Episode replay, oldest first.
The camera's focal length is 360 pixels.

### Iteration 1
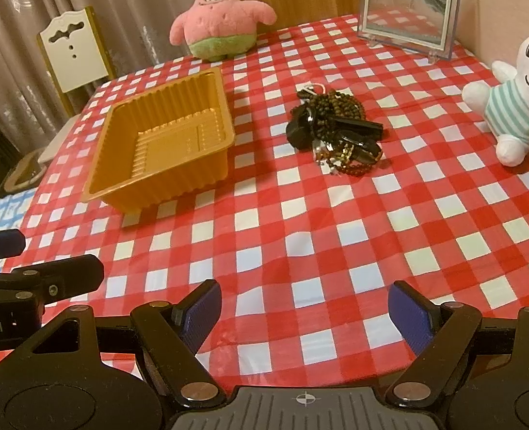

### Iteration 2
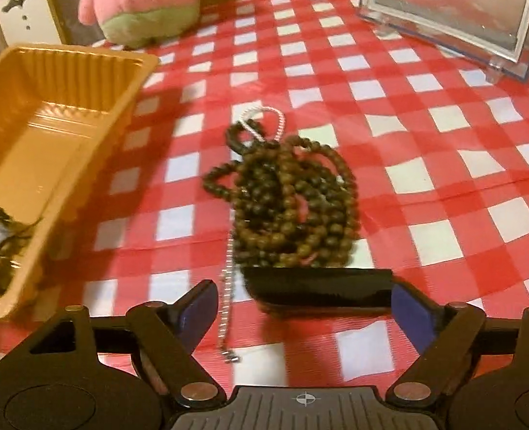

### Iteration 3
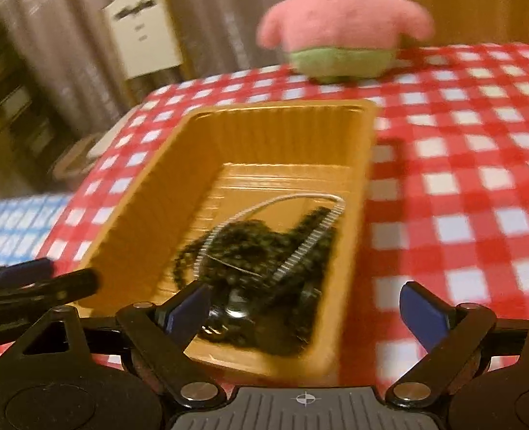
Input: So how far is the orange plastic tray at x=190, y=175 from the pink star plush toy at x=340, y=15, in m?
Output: 0.267 m.
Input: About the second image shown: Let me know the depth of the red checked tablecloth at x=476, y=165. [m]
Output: 0.218 m.
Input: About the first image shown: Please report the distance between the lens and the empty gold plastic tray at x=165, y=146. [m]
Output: 0.569 m.
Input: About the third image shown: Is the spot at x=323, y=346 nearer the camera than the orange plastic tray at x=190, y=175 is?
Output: Yes.
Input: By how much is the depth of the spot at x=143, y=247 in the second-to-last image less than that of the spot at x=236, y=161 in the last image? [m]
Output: 0.166 m.
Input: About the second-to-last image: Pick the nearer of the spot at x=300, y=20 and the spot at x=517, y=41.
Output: The spot at x=517, y=41.
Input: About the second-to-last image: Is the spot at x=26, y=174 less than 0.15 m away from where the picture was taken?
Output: No.
